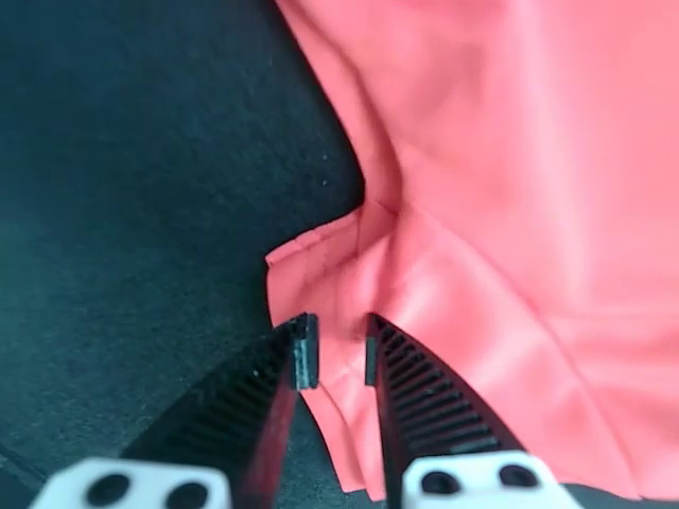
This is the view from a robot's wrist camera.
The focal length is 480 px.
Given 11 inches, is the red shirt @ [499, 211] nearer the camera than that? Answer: yes
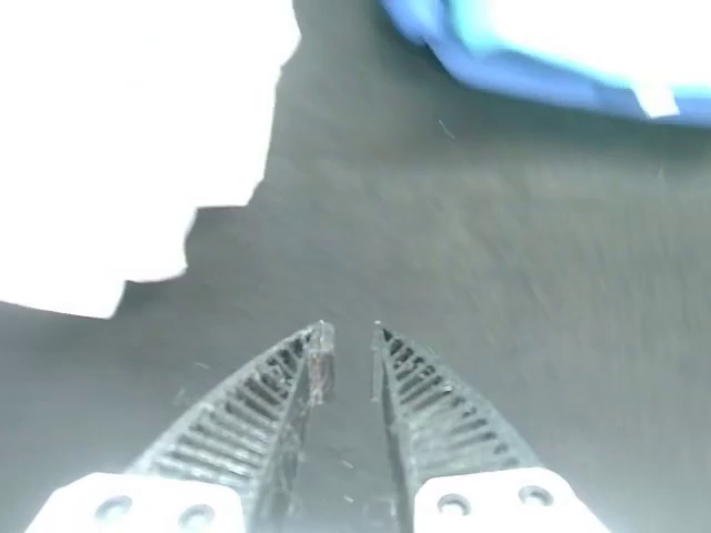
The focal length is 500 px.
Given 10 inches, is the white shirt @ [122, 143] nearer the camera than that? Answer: yes
